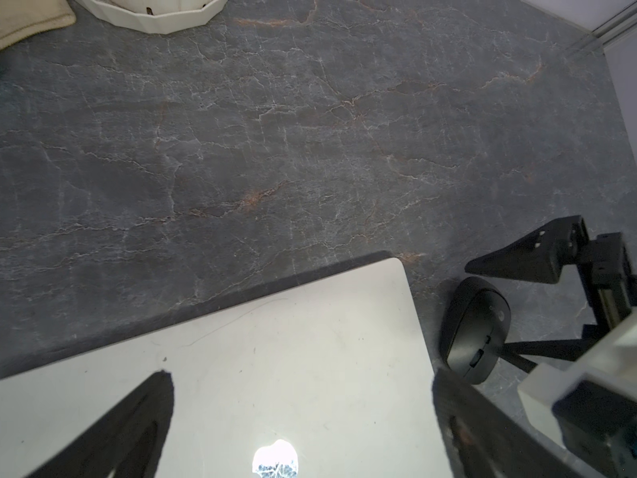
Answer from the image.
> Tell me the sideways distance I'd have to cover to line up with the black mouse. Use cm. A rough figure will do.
right by 17 cm
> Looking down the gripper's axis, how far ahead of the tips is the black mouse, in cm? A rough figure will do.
approximately 13 cm
